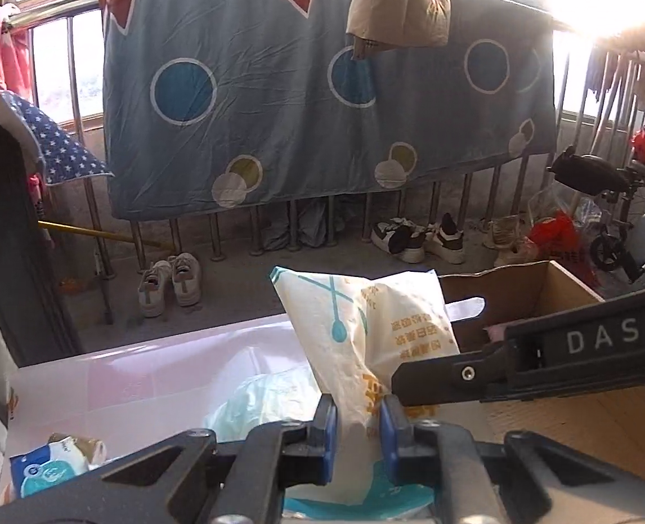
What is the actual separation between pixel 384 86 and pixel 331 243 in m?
0.654

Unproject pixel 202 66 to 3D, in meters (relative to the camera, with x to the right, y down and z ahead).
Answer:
(-0.390, -0.630, 1.207)

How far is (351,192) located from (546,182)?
98.9cm

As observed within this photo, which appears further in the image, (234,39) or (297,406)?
(234,39)

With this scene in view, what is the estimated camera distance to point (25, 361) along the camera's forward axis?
616 mm

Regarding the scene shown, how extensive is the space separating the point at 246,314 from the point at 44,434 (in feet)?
3.047

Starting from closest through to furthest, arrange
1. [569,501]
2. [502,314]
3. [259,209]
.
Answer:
1. [569,501]
2. [502,314]
3. [259,209]

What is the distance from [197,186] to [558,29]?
1.593m

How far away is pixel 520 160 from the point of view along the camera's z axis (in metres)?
1.726

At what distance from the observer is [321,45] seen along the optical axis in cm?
127.2

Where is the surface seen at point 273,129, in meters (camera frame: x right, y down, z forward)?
(-0.169, -0.451, 1.379)

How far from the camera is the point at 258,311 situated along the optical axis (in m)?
1.341

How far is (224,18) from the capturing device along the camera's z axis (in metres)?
1.151

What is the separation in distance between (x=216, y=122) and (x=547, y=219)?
57.38 inches

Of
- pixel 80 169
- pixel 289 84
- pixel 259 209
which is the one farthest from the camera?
pixel 259 209

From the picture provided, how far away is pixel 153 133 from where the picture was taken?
1256 mm

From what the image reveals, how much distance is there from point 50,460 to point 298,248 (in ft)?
4.535

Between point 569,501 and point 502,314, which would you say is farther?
point 502,314

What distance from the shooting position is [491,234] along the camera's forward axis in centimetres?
161.8

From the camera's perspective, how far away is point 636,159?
1335 millimetres

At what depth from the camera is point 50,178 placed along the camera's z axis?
676 millimetres

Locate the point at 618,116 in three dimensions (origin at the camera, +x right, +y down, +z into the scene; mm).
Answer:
(1518, -819, 1715)
